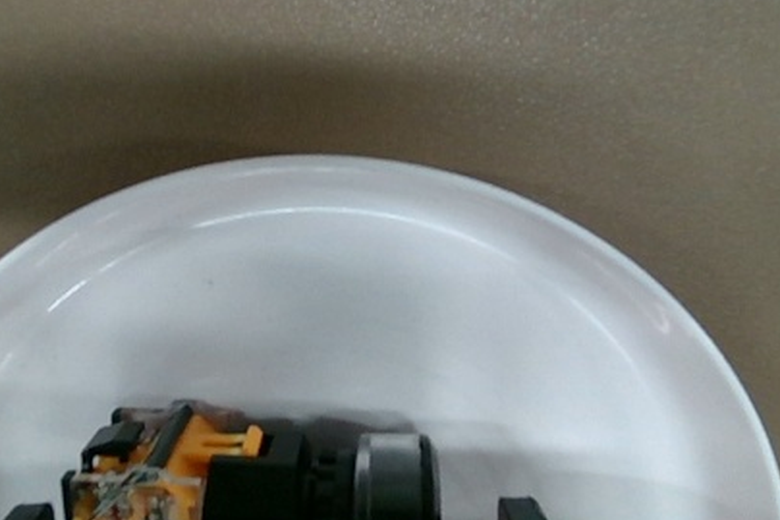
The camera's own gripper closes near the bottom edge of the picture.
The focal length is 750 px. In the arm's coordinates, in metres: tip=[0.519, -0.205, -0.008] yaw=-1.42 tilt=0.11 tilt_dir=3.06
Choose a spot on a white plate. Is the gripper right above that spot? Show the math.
White plate: pixel (381, 294)
Where the gripper would land: (277, 512)
Gap right in the picture ≈ 0.023 m
Gap up in the picture ≈ 0.052 m
Picture right, in the arm's axes = (cos(yaw), sin(yaw)) = (cos(-1.42), sin(-1.42)) = (0.150, -0.989)
Picture up, in the arm's axes = (-sin(yaw), cos(yaw)) = (0.989, 0.150)
Move = gap right × picture right + gap up × picture up = 0.023 × (0.150, -0.989) + 0.052 × (0.989, 0.150) = (0.055, -0.015) m
Goal = tip + move = (0.519, -0.205) + (0.055, -0.015) = (0.574, -0.220) m
Length of the move = √(0.055² + (-0.015)²) = 0.057 m
Lined up (within 0.02 m)? 0.057 ≥ 0.02, so no
